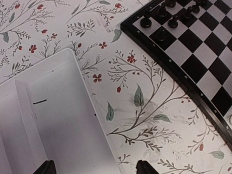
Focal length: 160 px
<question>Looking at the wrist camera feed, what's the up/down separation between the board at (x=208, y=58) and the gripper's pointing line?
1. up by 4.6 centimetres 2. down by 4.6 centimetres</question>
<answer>1</answer>
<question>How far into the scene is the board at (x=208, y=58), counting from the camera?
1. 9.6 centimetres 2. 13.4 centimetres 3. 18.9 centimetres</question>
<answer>3</answer>
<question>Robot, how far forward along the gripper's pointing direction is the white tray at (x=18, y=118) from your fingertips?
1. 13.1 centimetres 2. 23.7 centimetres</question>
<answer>1</answer>
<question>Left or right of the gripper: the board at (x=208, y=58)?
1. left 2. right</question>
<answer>2</answer>
